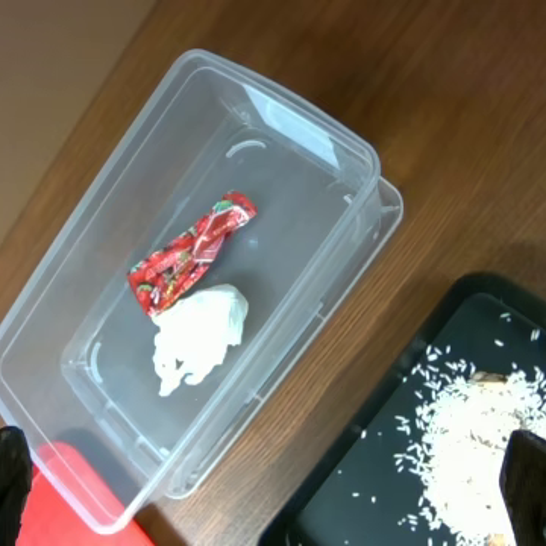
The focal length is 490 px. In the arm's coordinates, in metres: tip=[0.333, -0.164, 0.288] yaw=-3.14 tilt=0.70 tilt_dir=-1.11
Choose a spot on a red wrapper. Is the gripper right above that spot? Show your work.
Red wrapper: pixel (164, 275)
Where the gripper would land: (405, 388)
Error right in the picture ≈ -0.201 m
Error up in the picture ≈ 0.094 m
Picture right, in the arm's axes = (cos(yaw), sin(yaw)) = (cos(-3.14), sin(-3.14)) = (-1.000, -0.002)
Picture up, in the arm's axes = (-sin(yaw), cos(yaw)) = (0.002, -1.000)
Move = error right × picture right + error up × picture up = -0.201 × (-1.000, -0.002) + 0.094 × (0.002, -1.000) = (0.201, -0.094) m
Target = tip + move = (0.333, -0.164) + (0.201, -0.094) = (0.534, -0.258) m
Distance to move = √(0.201² + (-0.094)²) = 0.222 m
Lined up (within 0.02 m)? 0.222 ≥ 0.02, so no
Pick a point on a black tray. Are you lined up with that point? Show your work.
Black tray: pixel (487, 311)
Where the gripper would land: (405, 388)
Error right in the picture ≈ 0.061 m
Error up in the picture ≈ 0.056 m
Picture right, in the arm's axes = (cos(yaw), sin(yaw)) = (cos(-3.14), sin(-3.14)) = (-1.000, -0.002)
Picture up, in the arm's axes = (-sin(yaw), cos(yaw)) = (0.002, -1.000)
Move = error right × picture right + error up × picture up = 0.061 × (-1.000, -0.002) + 0.056 × (0.002, -1.000) = (-0.061, -0.056) m
Target = tip + move = (0.333, -0.164) + (-0.061, -0.056) = (0.272, -0.220) m
Distance to move = √((-0.061)² + (-0.056)²) = 0.083 m
Lined up (within 0.02 m)? 0.083 ≥ 0.02, so no
